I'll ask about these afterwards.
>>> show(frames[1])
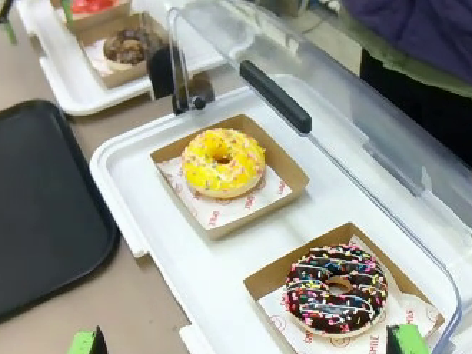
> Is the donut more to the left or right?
Right
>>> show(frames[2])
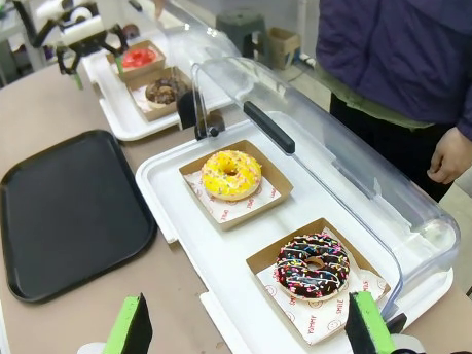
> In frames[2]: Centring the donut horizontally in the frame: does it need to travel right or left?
Left
